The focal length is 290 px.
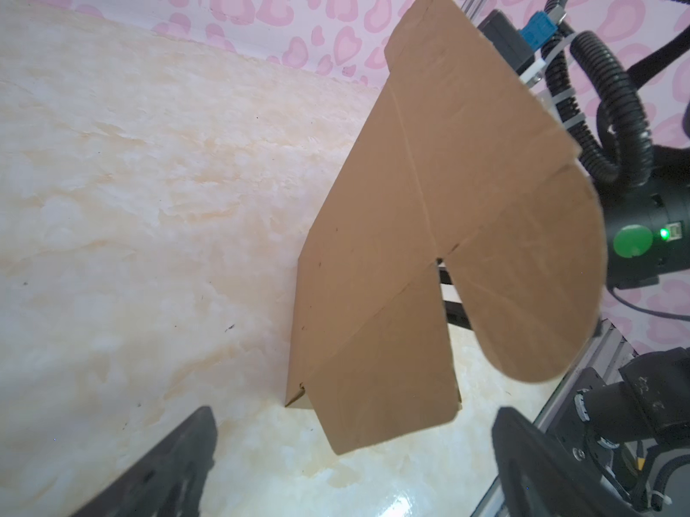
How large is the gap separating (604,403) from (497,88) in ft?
1.487

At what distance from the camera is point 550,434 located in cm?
35.0

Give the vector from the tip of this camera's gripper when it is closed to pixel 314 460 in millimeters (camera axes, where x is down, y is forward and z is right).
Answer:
(101, 140, -27)

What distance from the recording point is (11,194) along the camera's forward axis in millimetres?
245

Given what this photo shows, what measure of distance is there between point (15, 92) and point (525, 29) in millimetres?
450

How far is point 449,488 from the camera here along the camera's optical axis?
0.879 feet

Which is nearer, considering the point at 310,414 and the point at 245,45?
the point at 310,414

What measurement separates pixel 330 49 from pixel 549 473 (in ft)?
2.478

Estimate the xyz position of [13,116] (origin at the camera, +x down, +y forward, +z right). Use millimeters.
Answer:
(-125, 282, -312)

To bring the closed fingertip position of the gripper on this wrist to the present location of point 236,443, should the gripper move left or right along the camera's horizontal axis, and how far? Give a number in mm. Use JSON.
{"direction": "left", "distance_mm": 83}

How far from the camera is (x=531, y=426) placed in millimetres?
78

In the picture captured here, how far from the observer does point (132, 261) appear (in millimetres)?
257

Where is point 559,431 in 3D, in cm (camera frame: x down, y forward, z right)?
(20.4, 35.7, 27.1)

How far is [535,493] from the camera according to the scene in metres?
0.074

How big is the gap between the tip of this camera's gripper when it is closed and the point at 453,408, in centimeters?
3.6

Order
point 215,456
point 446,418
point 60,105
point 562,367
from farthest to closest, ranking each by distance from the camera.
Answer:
point 60,105 → point 215,456 → point 446,418 → point 562,367

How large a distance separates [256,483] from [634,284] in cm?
26.1

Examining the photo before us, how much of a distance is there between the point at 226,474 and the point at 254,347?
0.088 m

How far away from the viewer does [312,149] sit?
18.49 inches

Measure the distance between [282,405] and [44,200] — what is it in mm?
260

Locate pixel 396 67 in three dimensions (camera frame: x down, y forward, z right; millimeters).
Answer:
(-104, 168, 30)

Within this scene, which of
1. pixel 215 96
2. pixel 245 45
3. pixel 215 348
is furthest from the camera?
pixel 245 45

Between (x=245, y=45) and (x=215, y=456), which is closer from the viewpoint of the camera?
(x=215, y=456)

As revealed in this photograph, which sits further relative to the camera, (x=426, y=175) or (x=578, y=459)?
(x=578, y=459)

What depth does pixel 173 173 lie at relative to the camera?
32.7cm

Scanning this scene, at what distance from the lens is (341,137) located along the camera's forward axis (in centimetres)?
53.3

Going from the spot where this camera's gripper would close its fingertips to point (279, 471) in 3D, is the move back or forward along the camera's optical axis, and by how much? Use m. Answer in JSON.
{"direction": "forward", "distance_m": 0.126}
